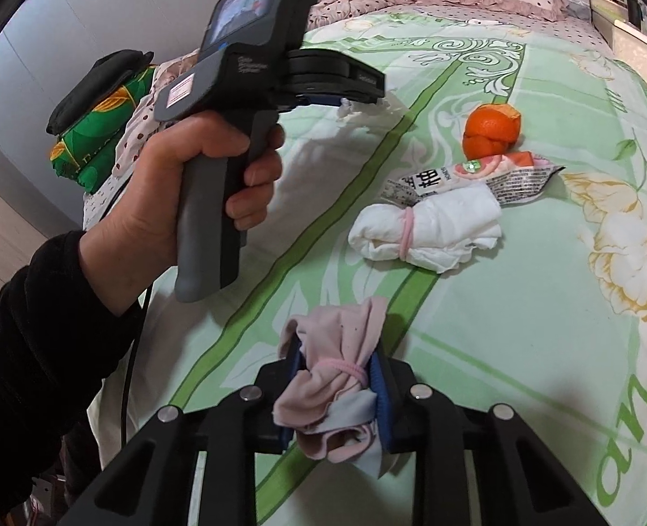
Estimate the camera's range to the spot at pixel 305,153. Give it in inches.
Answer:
Maybe 10.3in.
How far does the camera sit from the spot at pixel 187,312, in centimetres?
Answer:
I'd say 18.8cm.
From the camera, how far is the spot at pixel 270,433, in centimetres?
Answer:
It's 6.5cm away.
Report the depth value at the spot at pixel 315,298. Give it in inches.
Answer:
About 6.3in from the camera.
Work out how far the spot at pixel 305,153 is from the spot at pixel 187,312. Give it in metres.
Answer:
Estimated: 0.184m.
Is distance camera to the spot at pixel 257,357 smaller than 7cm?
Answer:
Nope.
